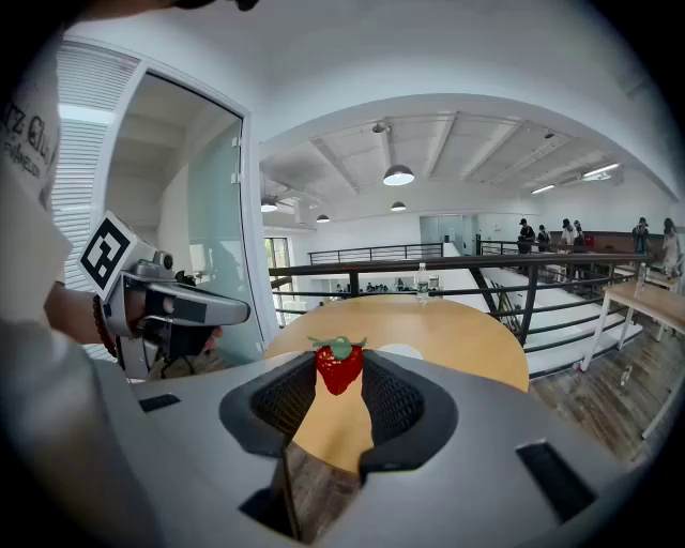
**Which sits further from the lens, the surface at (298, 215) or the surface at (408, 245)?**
The surface at (408, 245)

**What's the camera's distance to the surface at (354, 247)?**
Approx. 19.2 feet

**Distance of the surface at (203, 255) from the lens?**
Approx. 3.9 feet

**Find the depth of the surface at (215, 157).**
Approx. 3.2 feet

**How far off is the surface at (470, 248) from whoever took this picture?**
Approx. 16.2 feet

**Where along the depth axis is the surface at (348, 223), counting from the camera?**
Approx. 18.9 feet

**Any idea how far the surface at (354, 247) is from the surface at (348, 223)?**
Approx. 3.1 feet

